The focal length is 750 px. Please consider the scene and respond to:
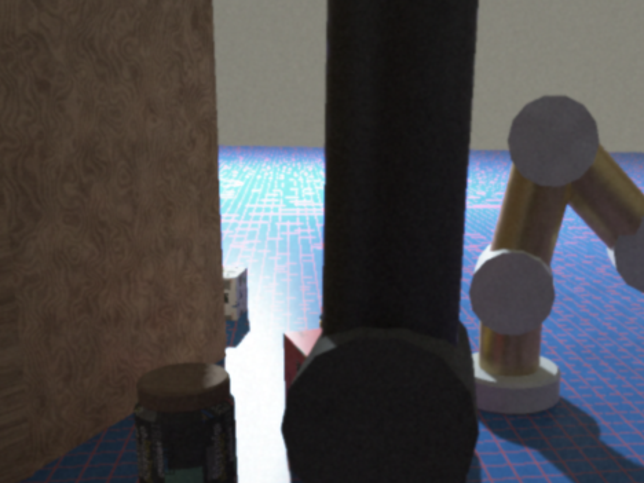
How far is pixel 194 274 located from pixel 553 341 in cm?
47.1

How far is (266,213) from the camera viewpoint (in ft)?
6.956

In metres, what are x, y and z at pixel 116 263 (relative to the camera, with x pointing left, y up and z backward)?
(0.190, -0.022, -0.740)

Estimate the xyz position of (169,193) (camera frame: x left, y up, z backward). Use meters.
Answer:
(0.155, 0.049, -0.812)

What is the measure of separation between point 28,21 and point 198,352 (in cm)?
39.8

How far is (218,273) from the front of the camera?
90.9cm

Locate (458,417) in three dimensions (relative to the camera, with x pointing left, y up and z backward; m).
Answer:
(-0.074, -0.096, -0.396)

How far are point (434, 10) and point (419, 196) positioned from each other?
0.310 ft

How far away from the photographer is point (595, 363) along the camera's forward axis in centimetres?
87.8

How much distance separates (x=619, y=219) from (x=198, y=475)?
473mm

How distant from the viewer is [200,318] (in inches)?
34.61

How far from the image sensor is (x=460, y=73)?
0.397 m

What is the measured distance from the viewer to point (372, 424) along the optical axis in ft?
1.328

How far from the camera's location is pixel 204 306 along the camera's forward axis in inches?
34.86

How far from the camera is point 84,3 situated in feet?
2.247

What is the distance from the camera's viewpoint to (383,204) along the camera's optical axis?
0.400 m
